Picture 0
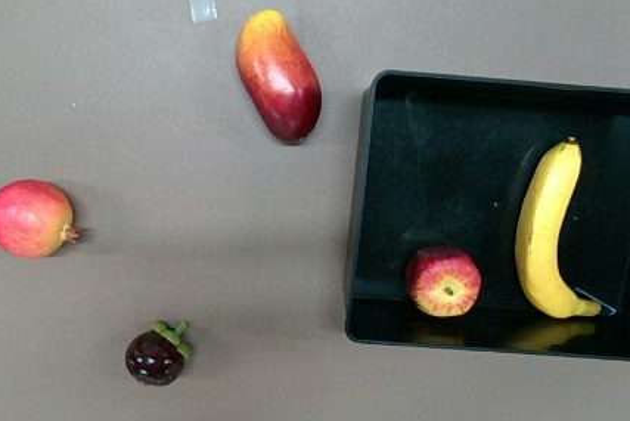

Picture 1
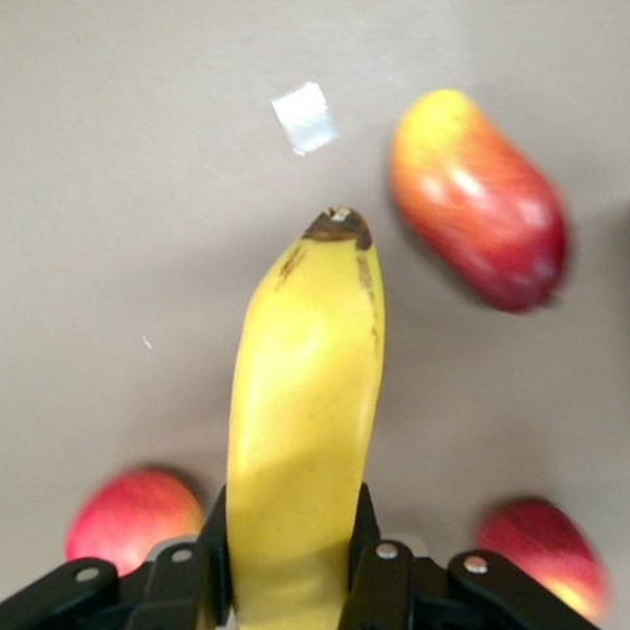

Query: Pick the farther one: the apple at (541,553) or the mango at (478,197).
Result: the apple
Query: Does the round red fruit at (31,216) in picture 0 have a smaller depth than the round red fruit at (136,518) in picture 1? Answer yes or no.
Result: no
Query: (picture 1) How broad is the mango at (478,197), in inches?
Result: around 2.4 inches
